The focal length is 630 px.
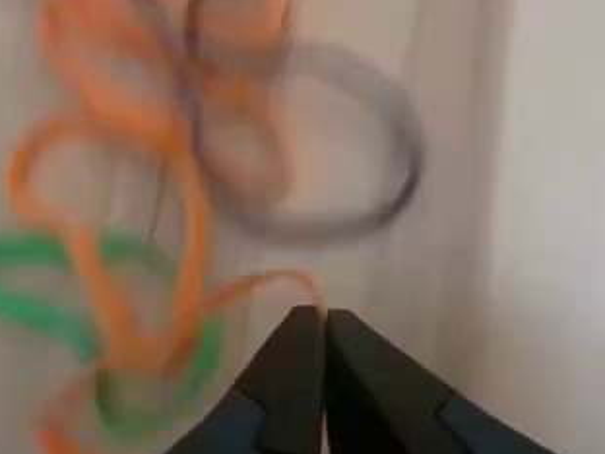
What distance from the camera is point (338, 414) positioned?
8.9 centimetres

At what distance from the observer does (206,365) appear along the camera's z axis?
133mm

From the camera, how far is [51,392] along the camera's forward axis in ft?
0.462

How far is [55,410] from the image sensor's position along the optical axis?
0.139 m

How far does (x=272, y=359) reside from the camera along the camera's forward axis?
83 millimetres

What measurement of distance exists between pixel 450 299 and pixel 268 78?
0.064 m

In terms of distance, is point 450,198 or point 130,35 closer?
point 450,198

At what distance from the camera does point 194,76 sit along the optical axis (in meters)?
0.150

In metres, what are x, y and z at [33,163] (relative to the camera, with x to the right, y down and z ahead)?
(-0.068, -0.016, 0.155)

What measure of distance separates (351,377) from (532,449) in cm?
2.5

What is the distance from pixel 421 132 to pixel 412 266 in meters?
0.029

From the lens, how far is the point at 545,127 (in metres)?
0.130

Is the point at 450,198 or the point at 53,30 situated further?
the point at 53,30

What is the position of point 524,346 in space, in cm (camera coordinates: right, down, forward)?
(4.2, 2.3, 12.2)

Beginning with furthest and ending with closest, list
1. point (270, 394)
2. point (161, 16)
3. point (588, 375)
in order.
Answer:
point (161, 16) → point (588, 375) → point (270, 394)

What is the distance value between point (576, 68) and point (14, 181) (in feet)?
0.431

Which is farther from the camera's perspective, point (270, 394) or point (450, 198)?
point (450, 198)

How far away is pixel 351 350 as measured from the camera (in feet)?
0.289

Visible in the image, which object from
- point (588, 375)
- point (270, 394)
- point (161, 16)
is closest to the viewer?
point (270, 394)

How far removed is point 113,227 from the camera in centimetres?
14.6

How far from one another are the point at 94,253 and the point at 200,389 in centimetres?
4.0

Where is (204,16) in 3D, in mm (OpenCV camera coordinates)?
(-24, -52, 153)
